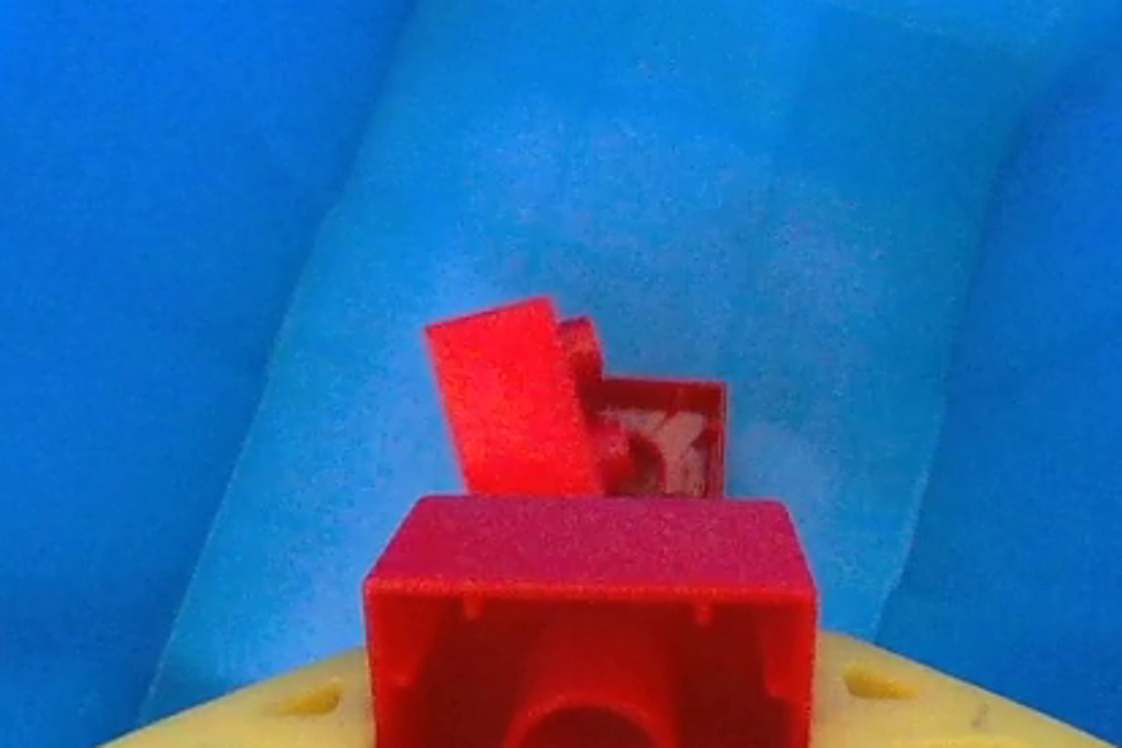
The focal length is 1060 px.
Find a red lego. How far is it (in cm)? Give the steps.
Position in the image: (592, 662)
Edge pixels: (378, 720), (808, 720)
Apparent span = 808 - 378 = 430 px
True span ~ 2.8 cm
Distance from the camera = focal length * true span / apparent span = 1060 * 2.8 / 430 = 6.9 cm
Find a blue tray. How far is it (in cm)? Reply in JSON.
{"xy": [925, 36], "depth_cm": 21.5}
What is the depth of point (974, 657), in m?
0.148
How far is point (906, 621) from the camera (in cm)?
17.9
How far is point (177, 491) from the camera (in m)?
0.184
